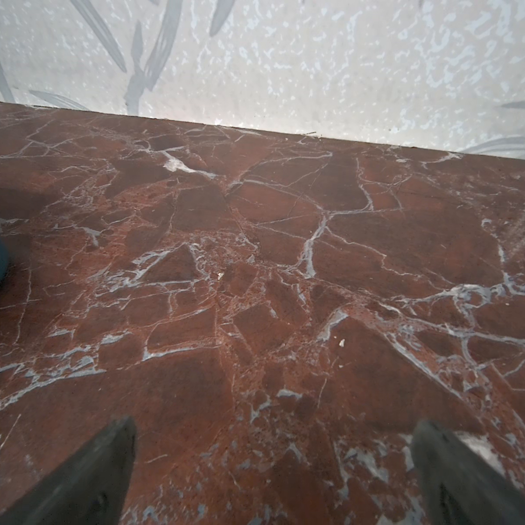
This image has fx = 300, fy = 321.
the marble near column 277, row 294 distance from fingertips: 13.3 centimeters.
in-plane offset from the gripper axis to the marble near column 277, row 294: Right by 0.2 centimeters, down by 3.1 centimeters.
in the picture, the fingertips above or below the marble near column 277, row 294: Below.
